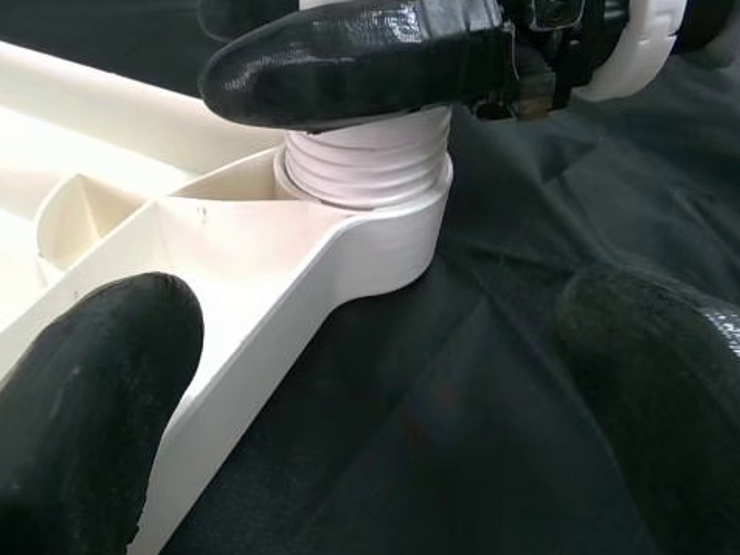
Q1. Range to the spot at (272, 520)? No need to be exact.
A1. ~160 mm

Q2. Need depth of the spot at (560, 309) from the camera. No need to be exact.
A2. ~101 mm

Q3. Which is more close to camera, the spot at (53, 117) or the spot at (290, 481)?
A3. The spot at (290, 481)

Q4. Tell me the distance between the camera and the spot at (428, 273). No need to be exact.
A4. ~226 mm

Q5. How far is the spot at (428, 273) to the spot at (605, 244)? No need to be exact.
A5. ~72 mm

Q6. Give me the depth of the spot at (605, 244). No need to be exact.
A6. ~245 mm

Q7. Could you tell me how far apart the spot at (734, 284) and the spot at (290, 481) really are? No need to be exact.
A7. ~179 mm

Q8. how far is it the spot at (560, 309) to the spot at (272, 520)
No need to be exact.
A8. ~98 mm

